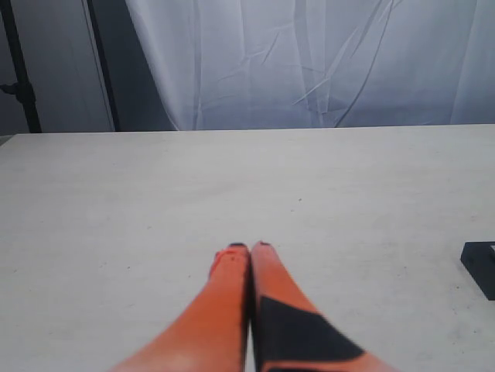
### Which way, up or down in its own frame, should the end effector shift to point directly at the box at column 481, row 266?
down

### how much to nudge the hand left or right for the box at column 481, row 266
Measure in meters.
right by 0.219 m

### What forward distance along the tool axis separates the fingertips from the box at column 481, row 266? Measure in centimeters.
20.6 cm

